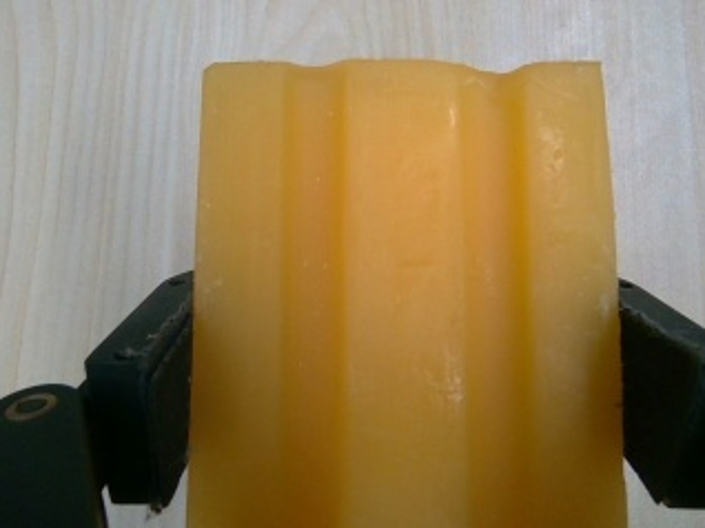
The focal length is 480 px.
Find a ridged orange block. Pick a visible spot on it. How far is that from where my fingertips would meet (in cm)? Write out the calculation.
Where the fingertips would meet: at (391, 298), depth ~ 11.4 cm
Ridged orange block: at (406, 376), depth ~ 7.0 cm
Forward = object depth - fingertip depth = 7.0 - 11.4 = -4.4 cm
Right of the fingertips ~ -0.1 cm
Down from the fingertips ~ 0.8 cm
Straight-line distance = sqrt(forward**2 + right**2 + down**2) = sqrt((-4.4)**2 + (-0.1)**2 + 0.8**2) = 4.5 cm
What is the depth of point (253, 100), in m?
0.075
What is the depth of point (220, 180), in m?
0.074
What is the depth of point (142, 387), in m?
0.065
